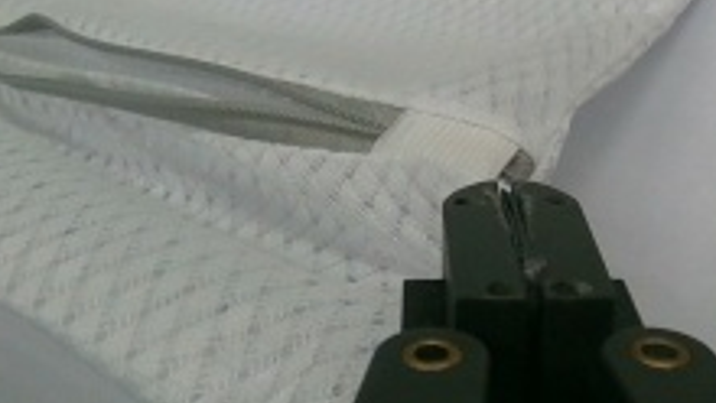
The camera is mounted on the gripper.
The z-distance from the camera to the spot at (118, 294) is 0.17 m.
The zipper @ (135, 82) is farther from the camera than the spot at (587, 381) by 0.18 m.
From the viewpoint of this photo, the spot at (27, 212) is 0.20 m away.
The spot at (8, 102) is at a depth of 0.26 m.
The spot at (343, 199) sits 0.18 m from the camera.
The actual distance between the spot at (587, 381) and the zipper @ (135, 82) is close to 0.21 m.
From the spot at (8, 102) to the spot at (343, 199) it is 0.14 m.
